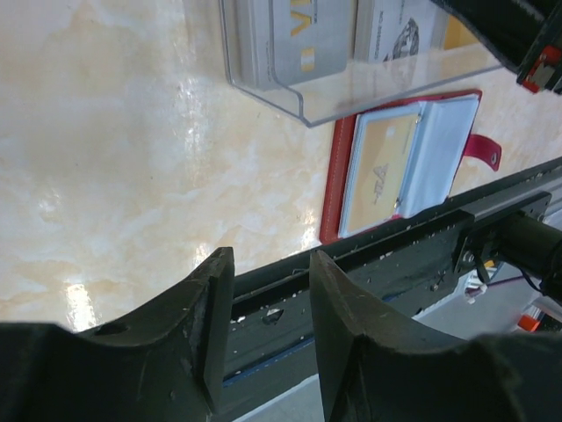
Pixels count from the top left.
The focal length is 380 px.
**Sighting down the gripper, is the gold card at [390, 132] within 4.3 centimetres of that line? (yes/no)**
No.

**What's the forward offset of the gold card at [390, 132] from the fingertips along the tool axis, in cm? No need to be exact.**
13

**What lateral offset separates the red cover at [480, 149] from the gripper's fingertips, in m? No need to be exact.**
0.19 right

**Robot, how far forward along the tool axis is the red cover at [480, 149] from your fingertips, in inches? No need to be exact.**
7

